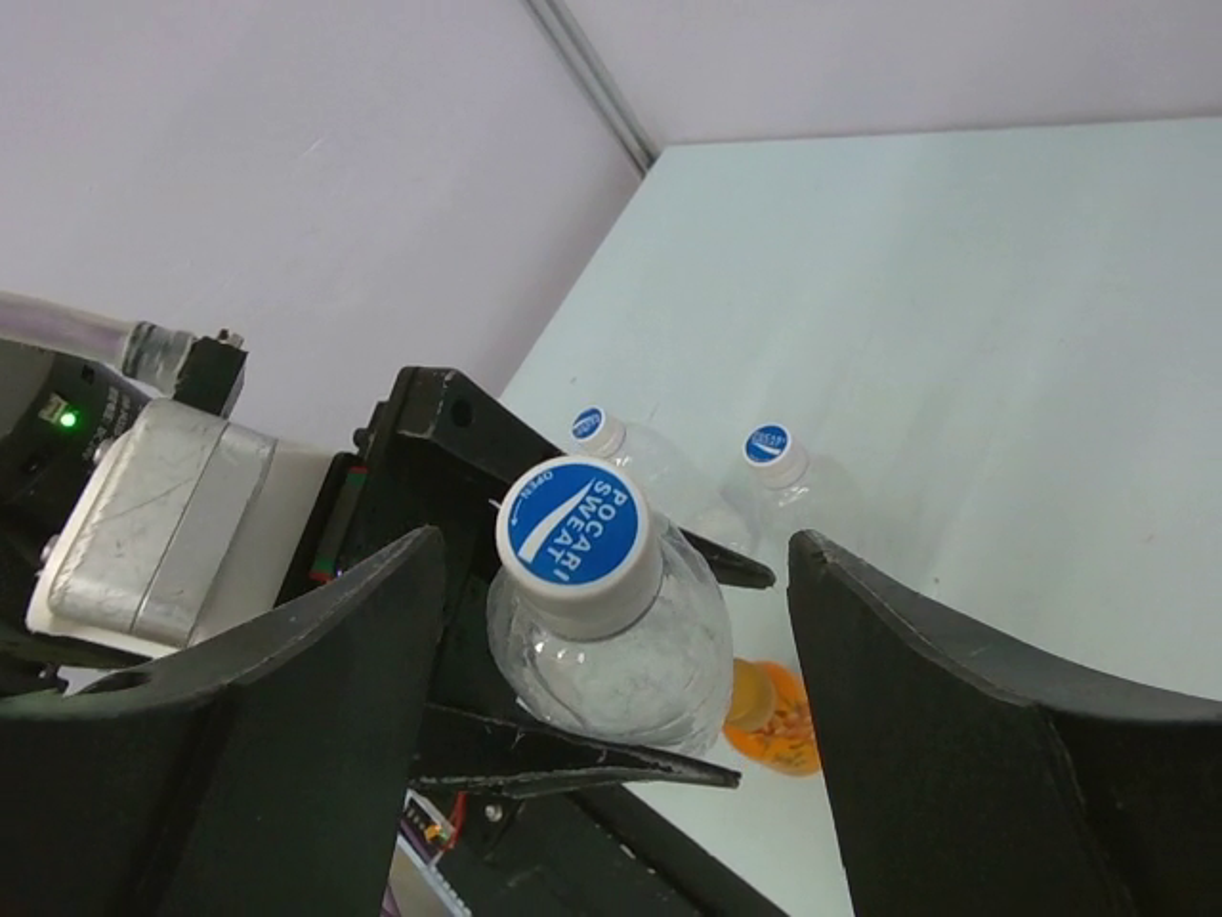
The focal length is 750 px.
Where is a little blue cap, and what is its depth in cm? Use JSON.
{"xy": [579, 549], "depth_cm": 13.6}
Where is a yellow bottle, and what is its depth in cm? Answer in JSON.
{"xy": [770, 726], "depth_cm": 45.7}
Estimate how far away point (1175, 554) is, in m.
0.464
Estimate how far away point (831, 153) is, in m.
0.821
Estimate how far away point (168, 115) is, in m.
0.674
